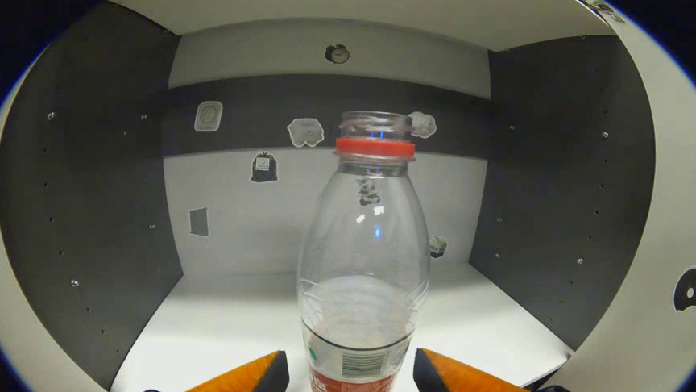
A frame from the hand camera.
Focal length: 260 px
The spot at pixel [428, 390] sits 3.6 in from the camera.
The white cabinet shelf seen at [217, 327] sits 8.8 in from the camera.
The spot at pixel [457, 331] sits 9.1 in from the camera.
